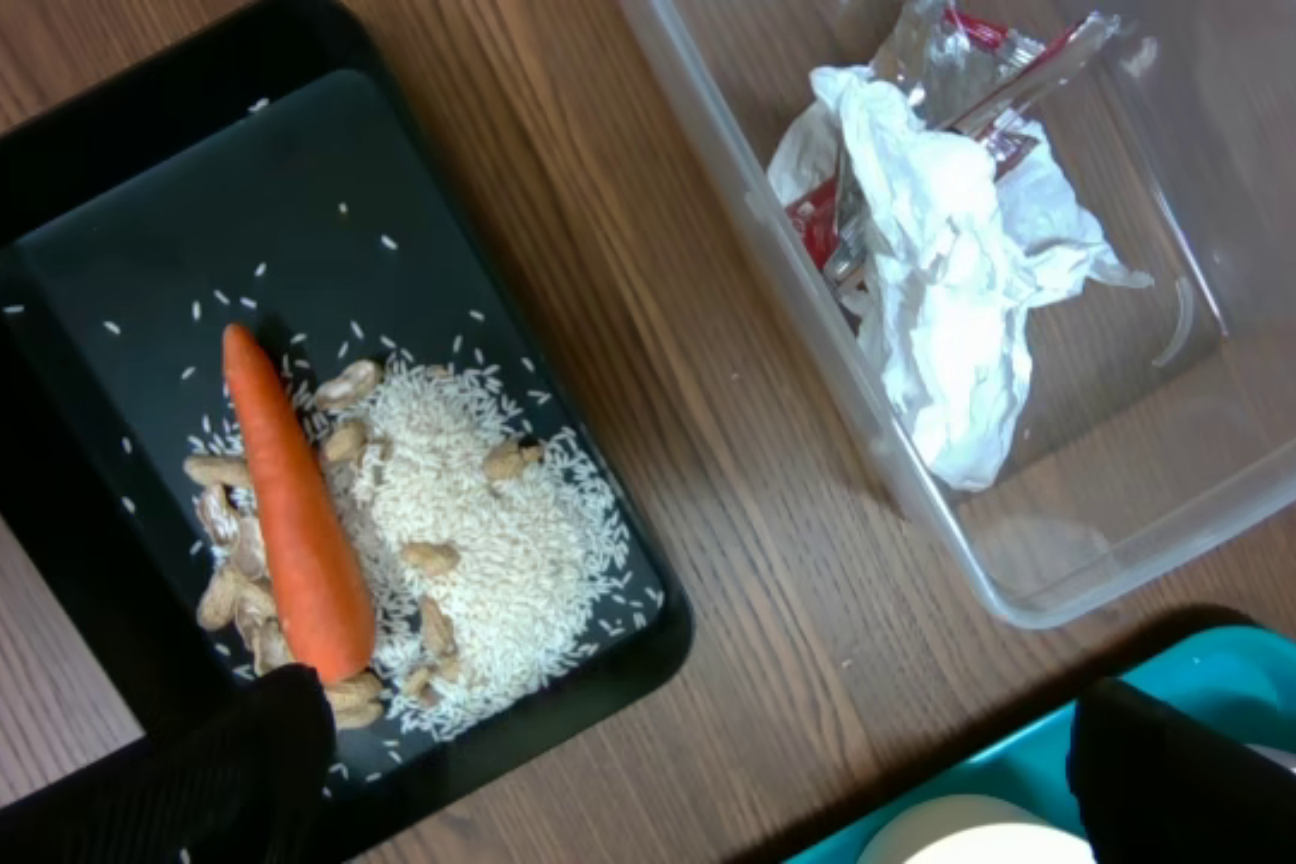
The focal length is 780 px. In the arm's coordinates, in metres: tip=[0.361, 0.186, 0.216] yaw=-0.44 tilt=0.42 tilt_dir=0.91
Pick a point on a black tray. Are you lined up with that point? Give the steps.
Black tray: at (116, 214)
Spot straight below the gripper: (646, 492)
Error right in the image: about -0.200 m
Error up in the image: about 0.104 m
Image right, in the arm's axes = (cos(yaw), sin(yaw)) = (cos(-0.44), sin(-0.44)) = (0.905, -0.426)
Image up, in the arm's axes = (-sin(yaw), cos(yaw)) = (0.426, 0.905)
Move = error right * image right + error up * image up = -0.200 * (0.905, -0.426) + 0.104 * (0.426, 0.905) = (-0.137, 0.179) m
Goal = tip + move = (0.361, 0.186) + (-0.137, 0.179) = (0.224, 0.365) m
Distance to move = sqrt((-0.137)^2 + 0.179^2) = 0.225 m
Lined up (within 0.02 m)? 0.225 >= 0.02, so no
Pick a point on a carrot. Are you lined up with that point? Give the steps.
Carrot: at (313, 565)
Spot straight below the gripper: (646, 492)
Error right in the image: about -0.120 m
Error up in the image: about -0.024 m
Image right, in the arm's axes = (cos(yaw), sin(yaw)) = (cos(-0.44), sin(-0.44)) = (0.905, -0.426)
Image up, in the arm's axes = (-sin(yaw), cos(yaw)) = (0.426, 0.905)
Move = error right * image right + error up * image up = -0.120 * (0.905, -0.426) + (-0.024) * (0.426, 0.905) = (-0.119, 0.029) m
Goal = tip + move = (0.361, 0.186) + (-0.119, 0.029) = (0.242, 0.215) m
Distance to move = sqrt((-0.119)^2 + 0.029^2) = 0.122 m
Lined up (within 0.02 m)? 0.122 >= 0.02, so no
